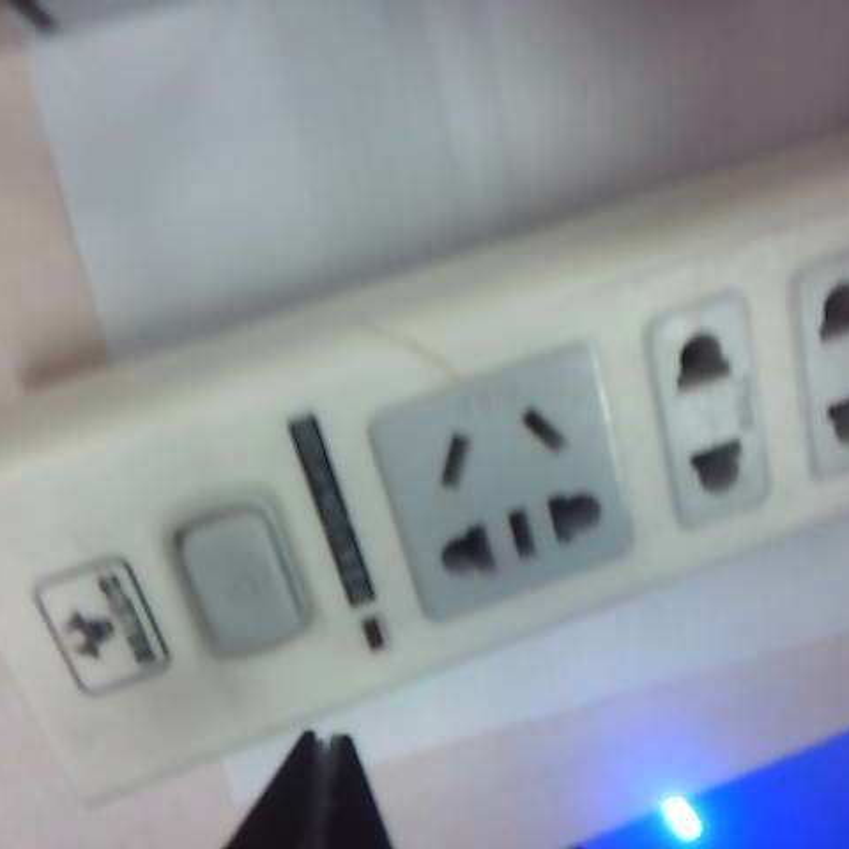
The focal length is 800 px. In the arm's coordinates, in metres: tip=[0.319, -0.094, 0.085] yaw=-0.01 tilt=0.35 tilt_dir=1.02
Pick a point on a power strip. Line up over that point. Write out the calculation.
Power strip: at (214, 540)
Going straight down, the gripper lands at: (312, 653)
Error right in the picture ≈ -0.013 m
Error up in the picture ≈ 0.019 m
Picture right, in the arm's axes = (cos(yaw), sin(yaw)) = (cos(-0.01), sin(-0.01)) = (1.000, -0.010)
Picture up, in the arm's axes = (-sin(yaw), cos(yaw)) = (0.010, 1.000)
Move = error right * picture right + error up * picture up = -0.013 * (1.000, -0.010) + 0.019 * (0.010, 1.000) = (-0.013, 0.019) m
New position = tip + move = (0.319, -0.094) + (-0.013, 0.019) = (0.306, -0.075) m
Distance to move = sqrt((-0.013)^2 + 0.019^2) = 0.023 m
Already lined up (within 0.02 m)? 0.023 >= 0.02, so no
